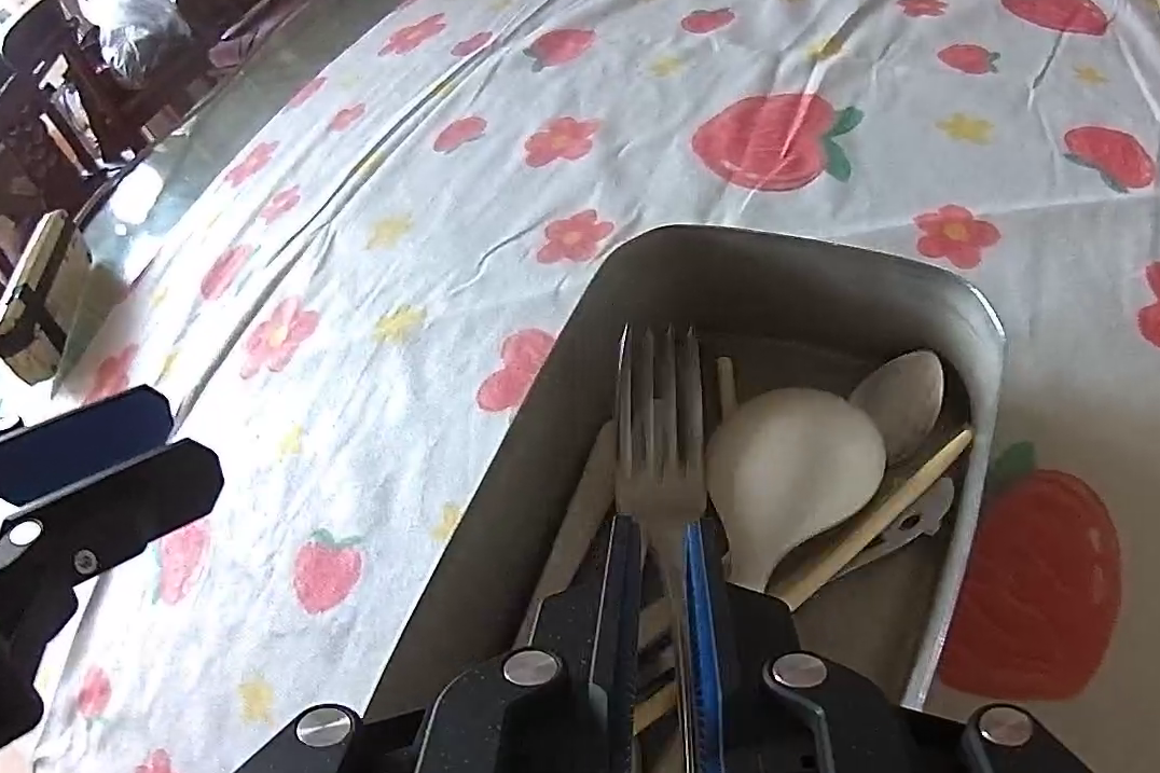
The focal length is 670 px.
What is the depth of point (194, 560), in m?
0.243
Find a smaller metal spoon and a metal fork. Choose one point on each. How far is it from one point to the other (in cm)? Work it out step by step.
Smaller metal spoon: at (903, 395), depth ~ 19.5 cm
Metal fork: at (661, 405), depth ~ 20.3 cm
Offset in the image plane ~ 7.5 cm
Depth offset = 20.3 - 19.5 = 0.8 cm
Total distance = sqrt(offset in the image plane**2 + depth offset**2) = sqrt(7.5**2 + 0.8**2) = 7.5 cm
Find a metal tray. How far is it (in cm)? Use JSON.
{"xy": [984, 341], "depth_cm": 16.8}
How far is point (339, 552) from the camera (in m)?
0.230
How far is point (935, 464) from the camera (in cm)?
18.3
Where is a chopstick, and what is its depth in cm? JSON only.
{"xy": [893, 513], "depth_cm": 17.9}
